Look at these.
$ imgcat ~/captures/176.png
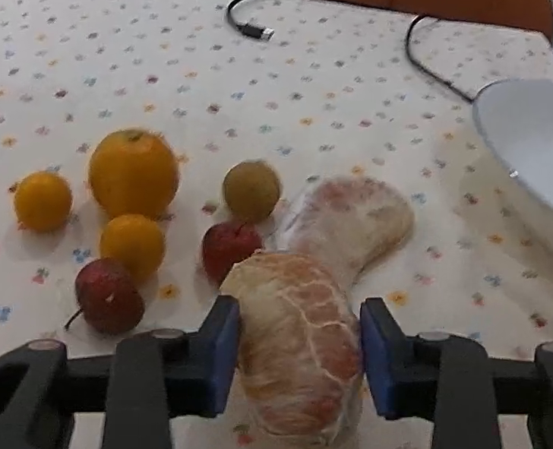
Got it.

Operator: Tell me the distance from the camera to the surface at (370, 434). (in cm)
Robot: Approximately 17.2 cm.
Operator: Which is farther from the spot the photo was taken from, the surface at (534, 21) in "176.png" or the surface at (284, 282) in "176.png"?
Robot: The surface at (534, 21) in "176.png".
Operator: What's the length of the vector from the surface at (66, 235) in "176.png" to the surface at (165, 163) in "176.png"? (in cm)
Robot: Approximately 5.0 cm.
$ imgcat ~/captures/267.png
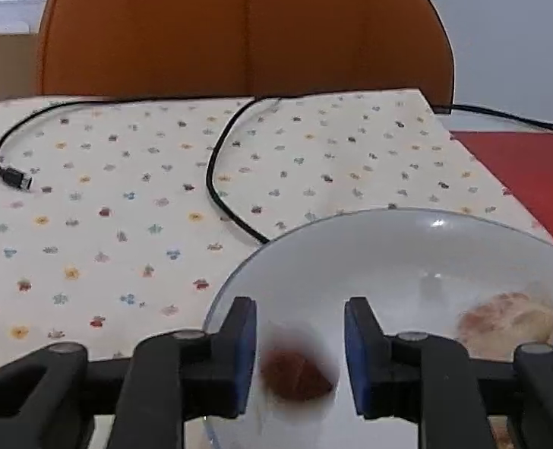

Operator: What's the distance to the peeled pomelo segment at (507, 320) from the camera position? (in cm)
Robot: Approximately 23.6 cm.
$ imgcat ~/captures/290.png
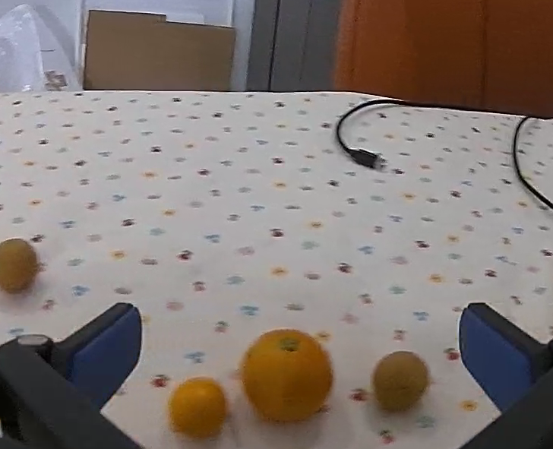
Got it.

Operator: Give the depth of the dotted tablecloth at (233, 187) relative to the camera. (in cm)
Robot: Approximately 37.4 cm.
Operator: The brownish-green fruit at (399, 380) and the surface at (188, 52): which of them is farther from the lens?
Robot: The surface at (188, 52).
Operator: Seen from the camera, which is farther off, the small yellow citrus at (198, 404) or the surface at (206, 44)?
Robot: The surface at (206, 44).
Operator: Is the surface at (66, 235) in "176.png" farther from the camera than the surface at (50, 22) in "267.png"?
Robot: No.
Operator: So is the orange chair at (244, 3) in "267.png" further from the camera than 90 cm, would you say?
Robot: No.
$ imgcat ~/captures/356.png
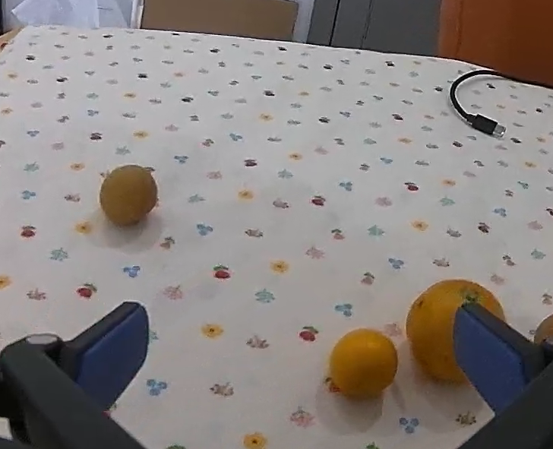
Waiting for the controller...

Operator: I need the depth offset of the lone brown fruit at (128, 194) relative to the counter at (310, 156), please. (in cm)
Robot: Approximately -7.7 cm.
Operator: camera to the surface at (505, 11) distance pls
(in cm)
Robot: Approximately 50.8 cm.
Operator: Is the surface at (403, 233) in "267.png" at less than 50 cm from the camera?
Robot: Yes.
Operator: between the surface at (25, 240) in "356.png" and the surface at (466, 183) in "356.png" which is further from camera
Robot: The surface at (466, 183) in "356.png".
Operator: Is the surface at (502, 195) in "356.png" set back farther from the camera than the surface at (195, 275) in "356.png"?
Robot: Yes.
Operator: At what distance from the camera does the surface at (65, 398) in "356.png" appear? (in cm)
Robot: Approximately 7.9 cm.
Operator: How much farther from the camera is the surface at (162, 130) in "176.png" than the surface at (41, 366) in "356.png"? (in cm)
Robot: 20.3 cm.
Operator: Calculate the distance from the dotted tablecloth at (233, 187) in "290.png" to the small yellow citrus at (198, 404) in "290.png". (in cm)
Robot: Approximately 18.5 cm.
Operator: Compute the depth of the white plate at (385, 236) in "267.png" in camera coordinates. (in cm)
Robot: Approximately 27.5 cm.
